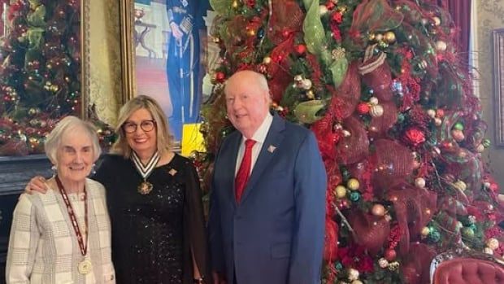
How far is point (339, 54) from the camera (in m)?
2.514
